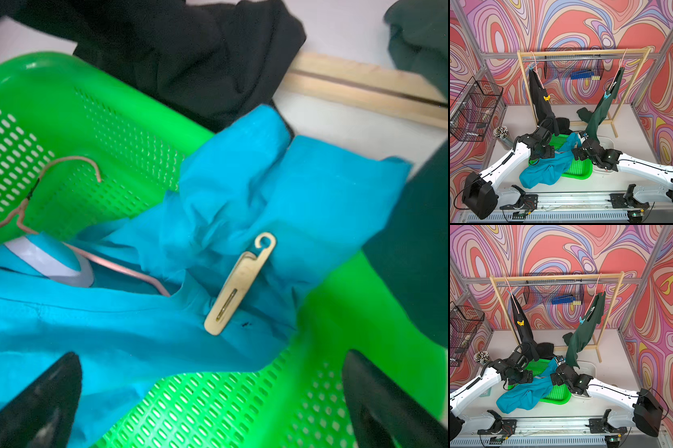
Prompt: Tell me whether the jaws would still fall short of the pale beige clothespin at (239, 285) once pushed 0.1 m along their axis. Answer yes or no.
Response: no

Prompt: If you want to line up with the pale beige clothespin at (239, 285), is it a left or a right move?
Response: right

